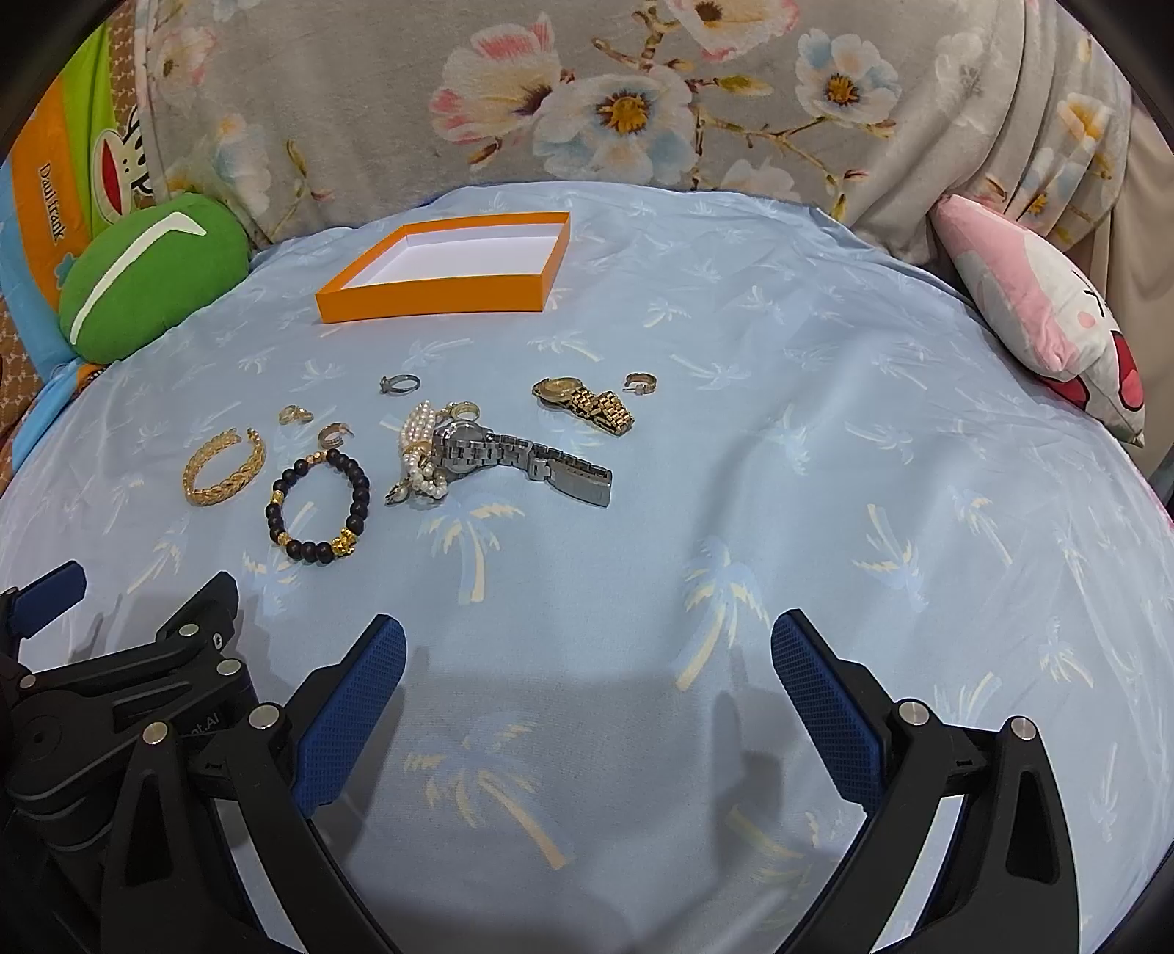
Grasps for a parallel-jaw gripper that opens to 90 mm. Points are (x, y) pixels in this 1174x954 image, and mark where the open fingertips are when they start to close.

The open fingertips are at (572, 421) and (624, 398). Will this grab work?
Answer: Yes

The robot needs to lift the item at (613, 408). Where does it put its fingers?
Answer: [[571, 432], [632, 395]]

